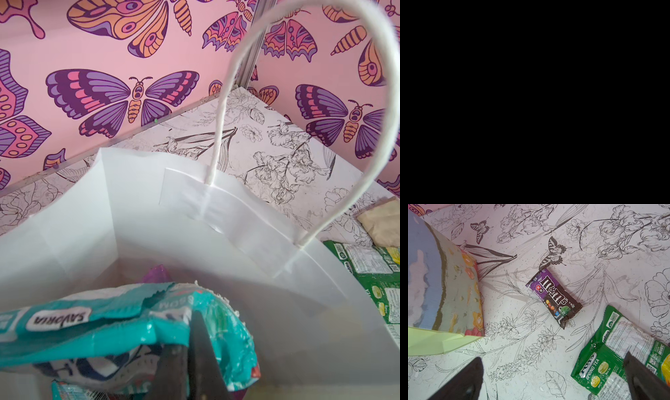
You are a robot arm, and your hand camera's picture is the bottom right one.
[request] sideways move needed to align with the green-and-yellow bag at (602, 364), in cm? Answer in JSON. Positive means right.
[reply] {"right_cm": 7.6}
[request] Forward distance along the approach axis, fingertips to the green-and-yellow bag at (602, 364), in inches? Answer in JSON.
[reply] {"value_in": 3.4}
